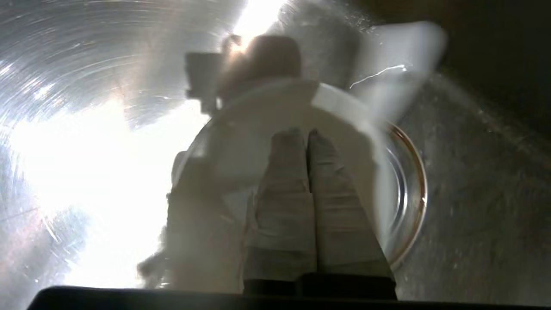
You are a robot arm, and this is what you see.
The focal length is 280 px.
Please report the distance between the lens and the point at (123, 179).
19.4 cm
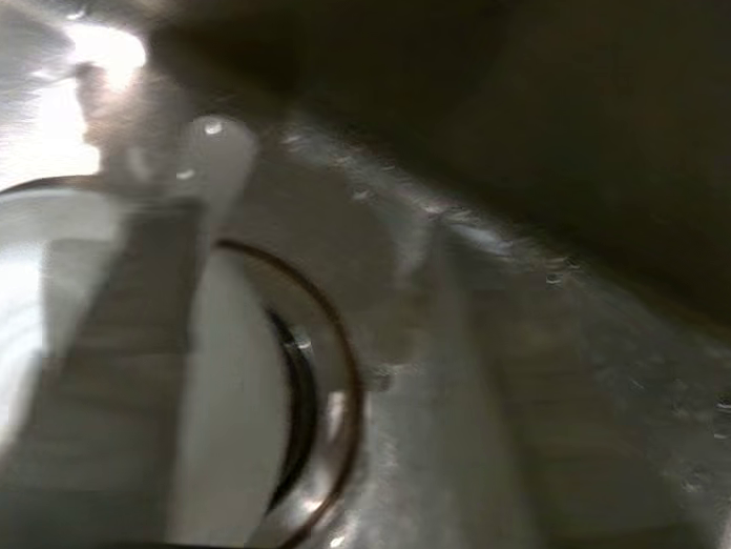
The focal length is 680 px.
Please report the distance between the lens and the drain strainer located at (324, 391).
25.3 cm
